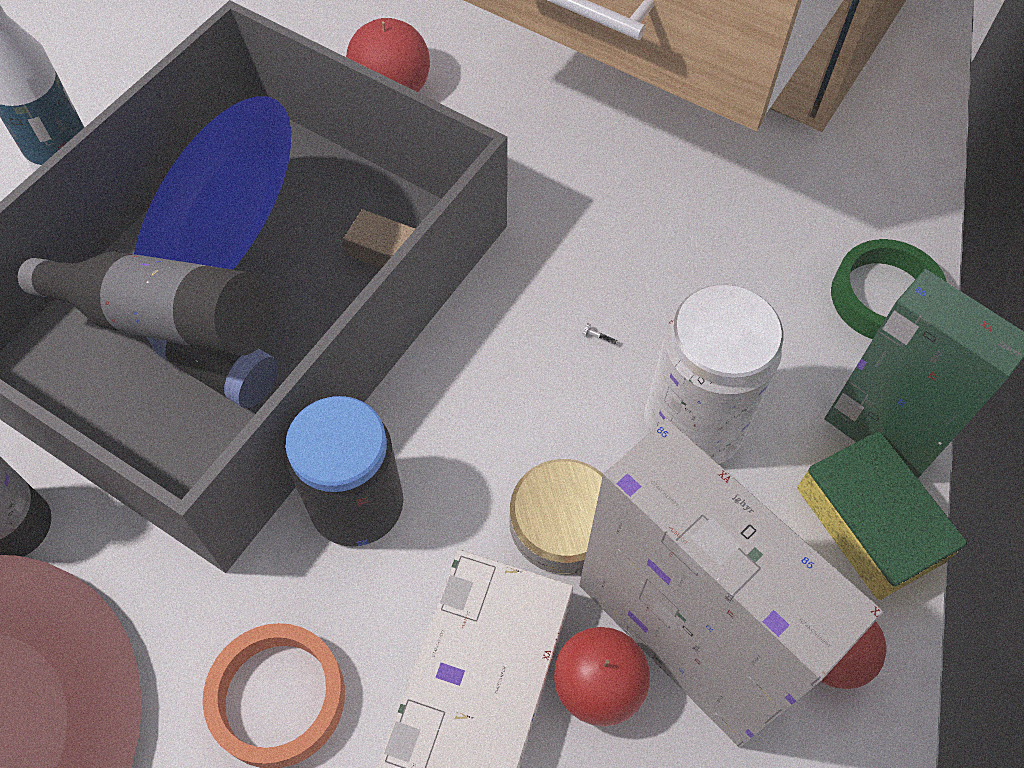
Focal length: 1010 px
The estimated distance from the can at 555,514 to the bottle at 161,299 is 32.7 cm.
Going straight from point 116,281 to the box at 716,584 covers 47.9 cm.
A straight line from point 145,401 to point 335,530 would be 21.9 cm long.
The camera sees the can at 555,514 at a depth of 76.4 cm.
The bottle at 161,299 sits 71.4 cm from the camera.
The distance separating point 15,586 and point 183,593 is roughly 12.3 cm.
Out of the box at 716,584 and point 709,315, closest to the camera is the box at 716,584.
